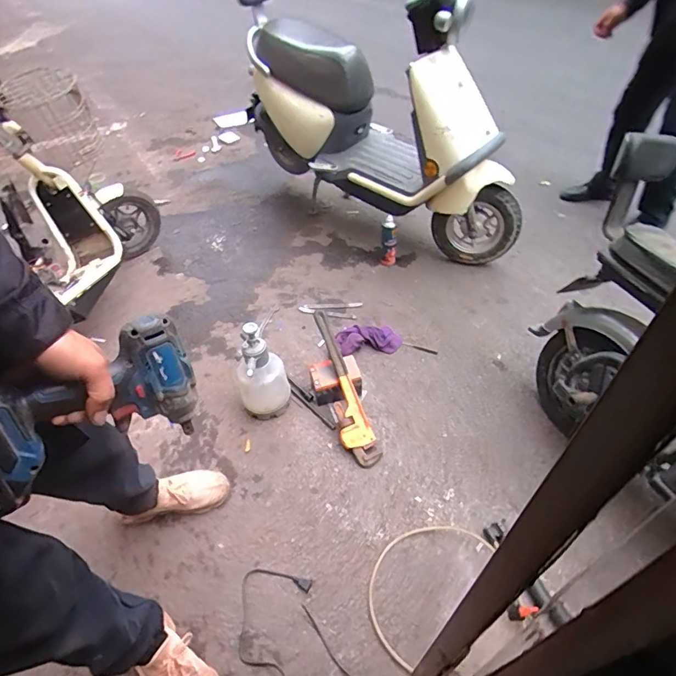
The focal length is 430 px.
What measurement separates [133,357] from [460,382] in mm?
1163

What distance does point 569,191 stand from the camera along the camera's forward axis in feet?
6.877

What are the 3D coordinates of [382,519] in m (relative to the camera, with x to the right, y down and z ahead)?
(0.118, 0.481, 1.141)

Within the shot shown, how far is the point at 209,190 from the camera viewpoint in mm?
2350

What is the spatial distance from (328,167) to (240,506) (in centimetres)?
133.9

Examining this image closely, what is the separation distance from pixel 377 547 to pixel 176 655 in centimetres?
49.5

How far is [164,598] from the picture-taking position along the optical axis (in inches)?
40.58

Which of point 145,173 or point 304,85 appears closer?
point 304,85

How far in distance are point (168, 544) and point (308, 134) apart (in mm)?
1555

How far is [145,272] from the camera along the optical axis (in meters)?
1.848

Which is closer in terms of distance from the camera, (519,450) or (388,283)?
(519,450)

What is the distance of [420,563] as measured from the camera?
1.066 m

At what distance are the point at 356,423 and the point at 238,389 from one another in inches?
16.27

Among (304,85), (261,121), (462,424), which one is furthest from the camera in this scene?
(261,121)

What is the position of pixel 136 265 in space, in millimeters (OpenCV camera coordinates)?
(-871, -313, 1869)

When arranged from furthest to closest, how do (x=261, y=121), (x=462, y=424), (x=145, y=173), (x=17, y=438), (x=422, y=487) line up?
(x=145, y=173)
(x=261, y=121)
(x=462, y=424)
(x=422, y=487)
(x=17, y=438)

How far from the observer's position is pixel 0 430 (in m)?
0.391

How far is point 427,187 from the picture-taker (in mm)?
1559

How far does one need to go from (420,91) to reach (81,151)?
118.1 cm

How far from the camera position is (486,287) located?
1.706 metres

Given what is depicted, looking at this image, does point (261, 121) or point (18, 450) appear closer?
point (18, 450)

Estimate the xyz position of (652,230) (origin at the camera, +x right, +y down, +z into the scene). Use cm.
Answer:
(75.0, -25.6, 102.8)

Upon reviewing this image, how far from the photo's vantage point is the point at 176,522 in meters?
1.151
